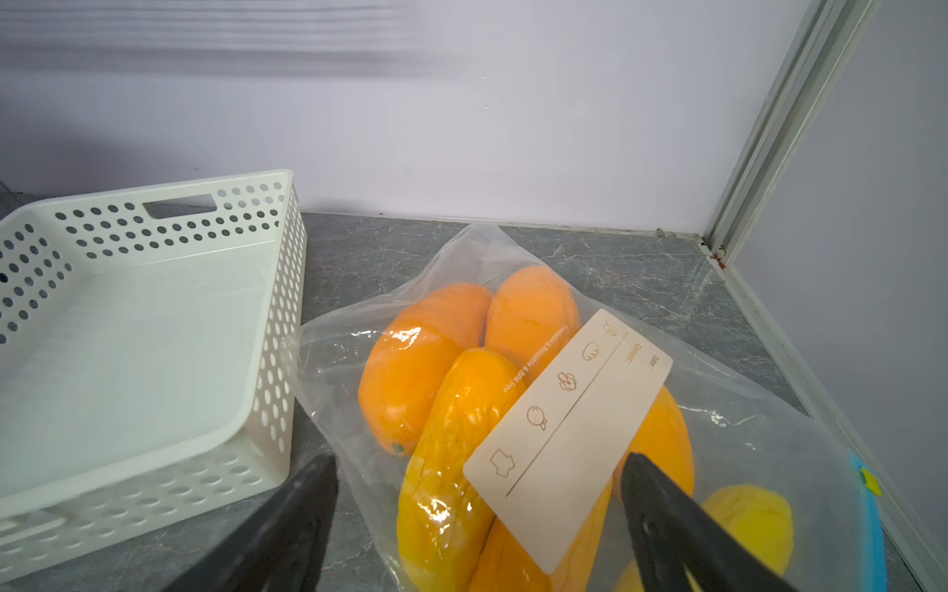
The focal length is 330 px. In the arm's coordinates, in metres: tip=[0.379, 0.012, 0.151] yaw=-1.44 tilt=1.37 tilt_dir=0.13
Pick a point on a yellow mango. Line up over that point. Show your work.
Yellow mango: pixel (446, 516)
Where the gripper would land: (480, 580)
Offset right in the image ≈ -0.017 m
Offset up in the image ≈ 0.019 m
Image right, in the arm's axes = (cos(yaw), sin(yaw)) = (cos(-1.44), sin(-1.44)) = (0.130, -0.991)
Image up, in the arm's axes = (-sin(yaw), cos(yaw)) = (0.991, 0.130)
Move = offset right * image right + offset up * image up = -0.017 * (0.130, -0.991) + 0.019 * (0.991, 0.130) = (0.017, 0.019) m
New position = tip + move = (0.379, 0.012) + (0.017, 0.019) = (0.396, 0.031) m
Length of the move = sqrt(0.017^2 + 0.019^2) = 0.025 m
Lined up before moving (within 0.02 m)? 0.025 >= 0.02, so no
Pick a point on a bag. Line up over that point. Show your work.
Bag: pixel (393, 381)
Where the gripper would land: (480, 580)
Offset right in the image ≈ -0.054 m
Offset up in the image ≈ 0.087 m
Image right, in the arm's axes = (cos(yaw), sin(yaw)) = (cos(-1.44), sin(-1.44)) = (0.130, -0.991)
Image up, in the arm's axes = (-sin(yaw), cos(yaw)) = (0.991, 0.130)
Move = offset right * image right + offset up * image up = -0.054 * (0.130, -0.991) + 0.087 * (0.991, 0.130) = (0.079, 0.065) m
New position = tip + move = (0.379, 0.012) + (0.079, 0.065) = (0.458, 0.077) m
Length of the move = sqrt(0.079^2 + 0.065^2) = 0.102 m
Lined up before moving (within 0.02 m)? 0.102 >= 0.02, so no
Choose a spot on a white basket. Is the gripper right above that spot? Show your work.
White basket: pixel (149, 311)
Where the gripper would land: (480, 580)
Offset right in the image ≈ -0.345 m
Offset up in the image ≈ 0.214 m
Image right, in the arm's axes = (cos(yaw), sin(yaw)) = (cos(-1.44), sin(-1.44)) = (0.130, -0.991)
Image up, in the arm's axes = (-sin(yaw), cos(yaw)) = (0.991, 0.130)
Move = offset right * image right + offset up * image up = -0.345 * (0.130, -0.991) + 0.214 * (0.991, 0.130) = (0.167, 0.370) m
New position = tip + move = (0.379, 0.012) + (0.167, 0.370) = (0.546, 0.382) m
Length of the move = sqrt(0.167^2 + 0.370^2) = 0.406 m
Lined up (within 0.02 m)? 0.406 >= 0.02, so no
